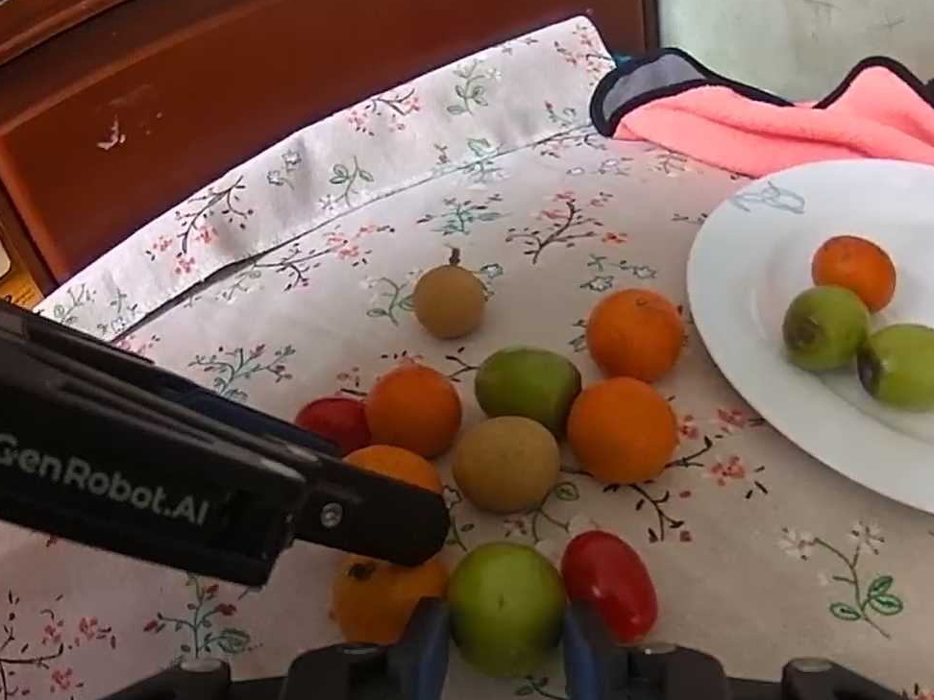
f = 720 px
How wide is the orange @ (620, 428) where the fingers would close on it?
Answer:
My estimate is 1.2 inches.
what is distance between the green fruit @ (503, 592) and the red tomato @ (604, 571)
Answer:
approx 1.6 inches
How far away does the red tomato @ (604, 571) sit from the point where this was shot?
Answer:
About 6.8 inches.
Please tell me the depth of the green fruit @ (503, 592) as seen from the camera.
Answer:
Roughly 5.6 inches from the viewpoint.
In this picture, how far from the camera is the orange @ (620, 428)?
Answer:
Looks like 7.8 inches.
